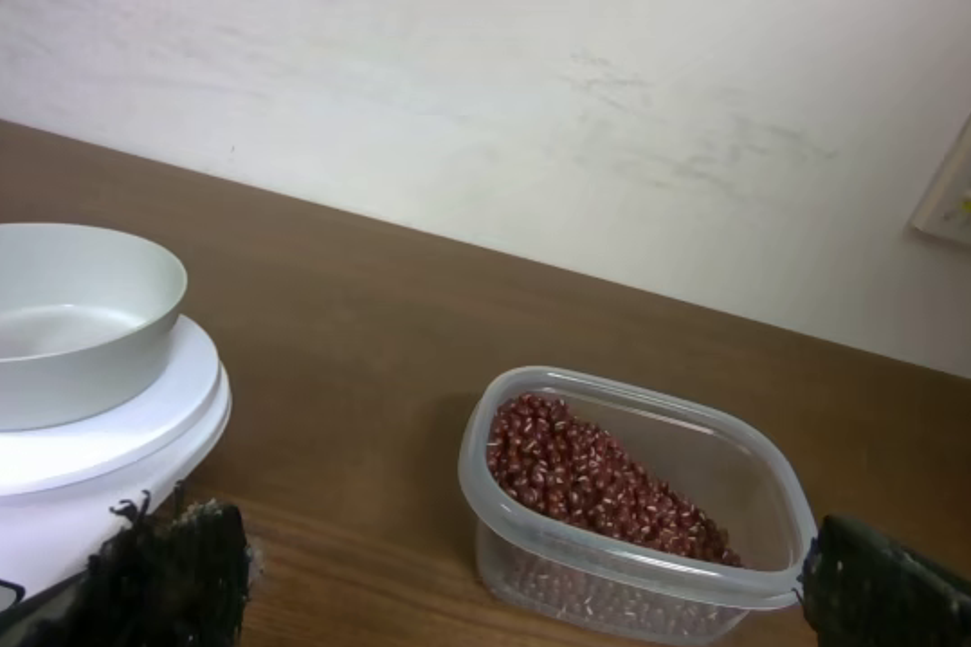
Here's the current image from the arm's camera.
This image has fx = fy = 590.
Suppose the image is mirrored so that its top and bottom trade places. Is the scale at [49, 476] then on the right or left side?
left

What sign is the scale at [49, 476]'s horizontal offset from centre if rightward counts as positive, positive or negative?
negative

